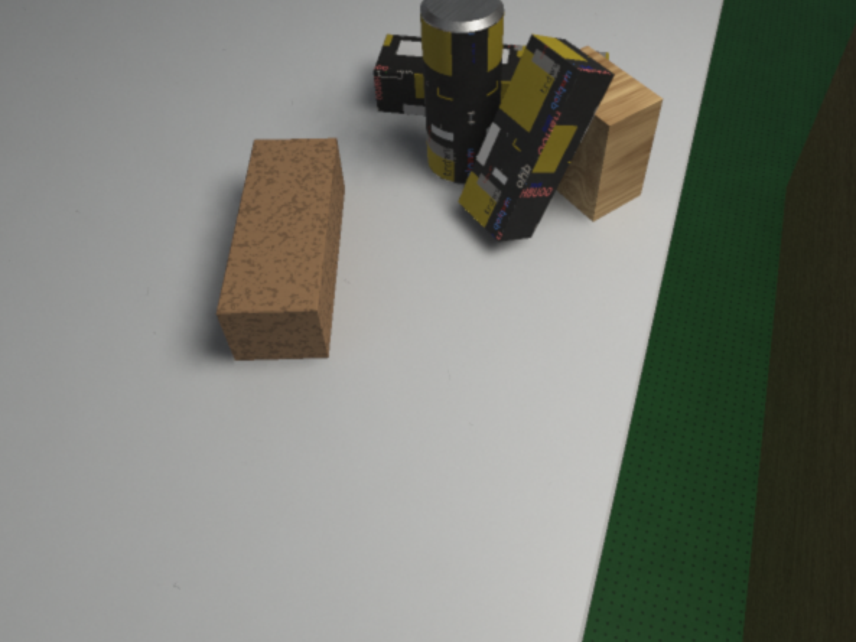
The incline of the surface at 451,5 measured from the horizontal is 0°.
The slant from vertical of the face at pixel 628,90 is 90°.
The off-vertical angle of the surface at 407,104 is 0°.
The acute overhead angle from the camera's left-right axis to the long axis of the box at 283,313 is 90°.
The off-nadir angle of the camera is 37°.
